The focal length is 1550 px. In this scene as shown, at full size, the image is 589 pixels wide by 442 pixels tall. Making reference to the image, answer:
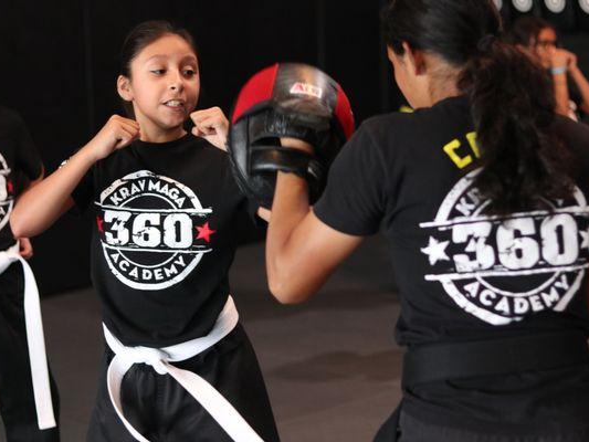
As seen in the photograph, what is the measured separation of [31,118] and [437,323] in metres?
5.90

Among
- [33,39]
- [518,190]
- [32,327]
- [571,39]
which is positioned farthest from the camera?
[571,39]

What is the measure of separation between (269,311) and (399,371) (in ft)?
5.32

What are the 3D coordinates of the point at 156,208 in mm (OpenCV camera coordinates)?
(-302, -28, 3390)

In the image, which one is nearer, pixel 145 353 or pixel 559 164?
pixel 559 164

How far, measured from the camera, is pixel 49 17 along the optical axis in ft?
26.4

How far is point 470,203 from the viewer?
2293 millimetres

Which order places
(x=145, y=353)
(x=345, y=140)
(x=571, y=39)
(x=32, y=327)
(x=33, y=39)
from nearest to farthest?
(x=345, y=140) < (x=145, y=353) < (x=32, y=327) < (x=33, y=39) < (x=571, y=39)

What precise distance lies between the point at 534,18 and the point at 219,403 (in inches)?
166

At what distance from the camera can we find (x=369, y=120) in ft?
7.77

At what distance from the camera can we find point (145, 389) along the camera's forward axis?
3.38 metres

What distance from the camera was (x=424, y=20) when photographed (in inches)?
91.9

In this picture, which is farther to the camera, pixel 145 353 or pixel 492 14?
pixel 145 353

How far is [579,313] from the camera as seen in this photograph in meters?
2.40

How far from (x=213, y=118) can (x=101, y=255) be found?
428 millimetres

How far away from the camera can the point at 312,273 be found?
2.41 m

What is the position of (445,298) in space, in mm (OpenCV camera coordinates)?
(227, 117, 2327)

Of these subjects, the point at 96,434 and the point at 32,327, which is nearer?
the point at 96,434

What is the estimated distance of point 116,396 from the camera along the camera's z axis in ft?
11.0

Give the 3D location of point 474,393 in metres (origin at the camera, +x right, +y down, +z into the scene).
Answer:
(0.27, 0.26, 2.33)

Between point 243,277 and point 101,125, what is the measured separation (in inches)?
48.8

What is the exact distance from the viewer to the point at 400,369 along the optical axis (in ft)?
20.9

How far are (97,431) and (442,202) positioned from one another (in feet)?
4.51
